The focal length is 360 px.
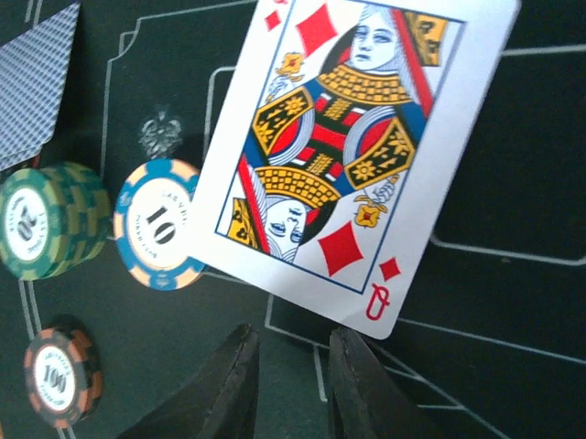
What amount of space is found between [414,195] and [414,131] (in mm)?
15

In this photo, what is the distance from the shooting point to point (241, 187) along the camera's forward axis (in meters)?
0.098

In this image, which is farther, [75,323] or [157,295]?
[75,323]

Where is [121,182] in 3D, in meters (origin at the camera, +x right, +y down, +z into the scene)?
(-0.064, -0.014, 0.133)

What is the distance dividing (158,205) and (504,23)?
0.329 ft

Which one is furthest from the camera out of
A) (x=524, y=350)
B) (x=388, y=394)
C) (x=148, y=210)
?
(x=148, y=210)

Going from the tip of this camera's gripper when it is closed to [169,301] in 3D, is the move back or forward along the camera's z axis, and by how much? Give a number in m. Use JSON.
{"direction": "forward", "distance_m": 0.030}

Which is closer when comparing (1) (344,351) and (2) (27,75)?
(1) (344,351)

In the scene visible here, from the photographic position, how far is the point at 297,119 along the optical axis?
94 millimetres

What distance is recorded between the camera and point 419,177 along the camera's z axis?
3.34 inches

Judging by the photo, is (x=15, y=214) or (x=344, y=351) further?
(x=15, y=214)

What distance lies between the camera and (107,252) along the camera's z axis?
138 millimetres

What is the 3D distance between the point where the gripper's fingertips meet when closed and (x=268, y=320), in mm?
15

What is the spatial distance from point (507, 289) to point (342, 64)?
6.7 cm

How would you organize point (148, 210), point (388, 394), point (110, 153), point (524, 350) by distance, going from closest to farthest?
point (388, 394), point (524, 350), point (148, 210), point (110, 153)

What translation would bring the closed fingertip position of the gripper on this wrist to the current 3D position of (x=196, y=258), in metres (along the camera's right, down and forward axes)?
(-0.029, -0.023, 0.007)

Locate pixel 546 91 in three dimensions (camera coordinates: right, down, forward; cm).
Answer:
(5.5, -2.8, 7.7)

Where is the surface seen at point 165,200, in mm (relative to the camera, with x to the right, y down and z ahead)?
(-38, -5, 107)

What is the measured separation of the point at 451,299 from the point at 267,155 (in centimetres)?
5.9

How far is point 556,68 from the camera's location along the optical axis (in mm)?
76

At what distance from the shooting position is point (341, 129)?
90mm

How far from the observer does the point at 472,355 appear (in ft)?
0.277

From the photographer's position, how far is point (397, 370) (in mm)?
92

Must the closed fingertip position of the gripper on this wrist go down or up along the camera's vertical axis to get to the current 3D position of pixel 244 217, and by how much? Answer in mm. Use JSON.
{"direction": "up", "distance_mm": 34}

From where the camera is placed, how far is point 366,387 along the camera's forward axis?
6.1cm

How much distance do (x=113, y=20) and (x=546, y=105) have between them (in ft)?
0.476

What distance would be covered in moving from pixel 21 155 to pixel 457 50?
5.85 inches
